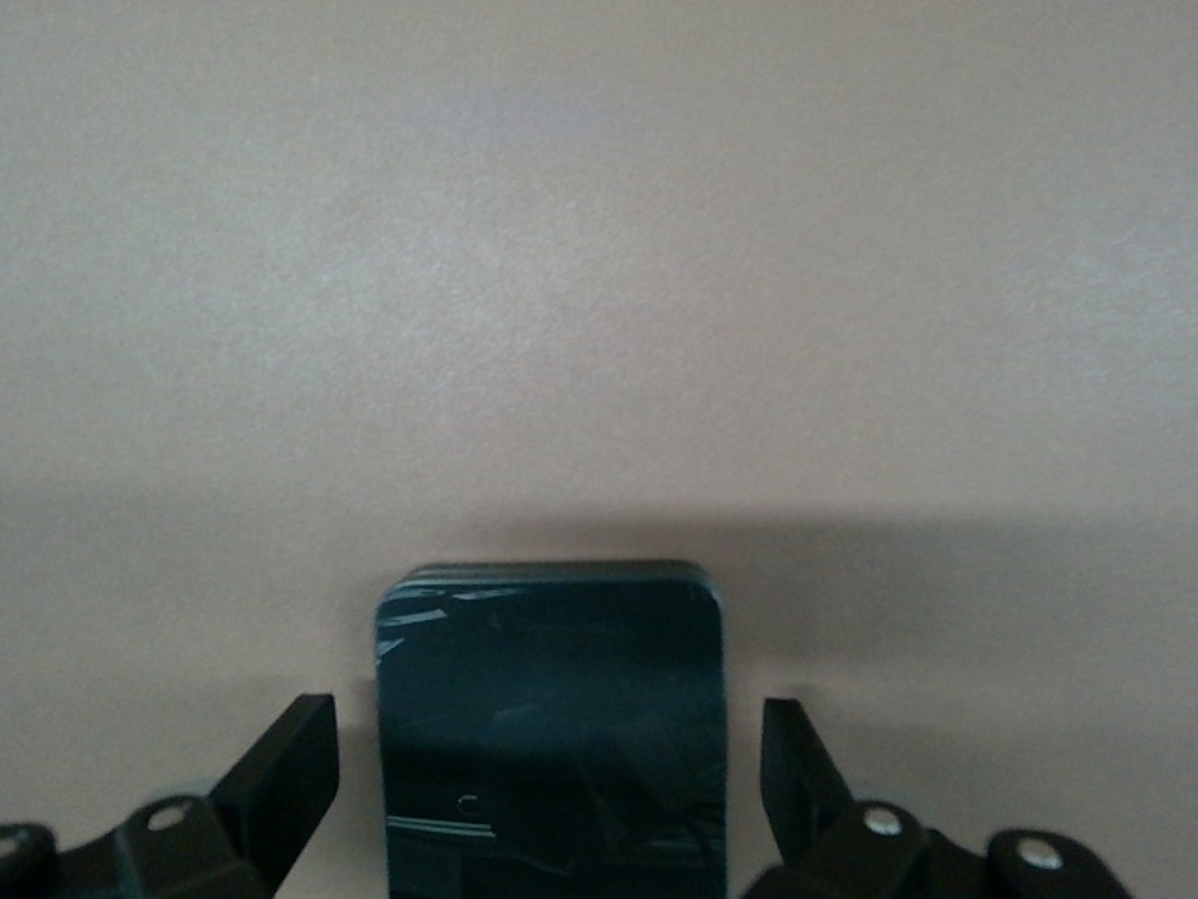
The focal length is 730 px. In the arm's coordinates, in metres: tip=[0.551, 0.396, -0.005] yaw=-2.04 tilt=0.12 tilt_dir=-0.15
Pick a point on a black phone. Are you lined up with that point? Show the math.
Black phone: at (547, 712)
Going straight down, the gripper lands at: (556, 716)
Offset right in the picture ≈ -0.001 m
Offset up in the picture ≈ 0.006 m
Picture right, in the arm's axes = (cos(yaw), sin(yaw)) = (cos(-2.04), sin(-2.04)) = (-0.452, -0.892)
Picture up, in the arm's axes = (-sin(yaw), cos(yaw)) = (0.892, -0.452)
Move = offset right × picture right + offset up × picture up = -0.001 × (-0.452, -0.892) + 0.006 × (0.892, -0.452) = (0.006, -0.002) m
New position = tip + move = (0.551, 0.396) + (0.006, -0.002) = (0.557, 0.394) m
Length of the move = √(0.006² + (-0.002)²) = 0.006 m
Lined up (within 0.02 m)? 0.006 < 0.02, so yes
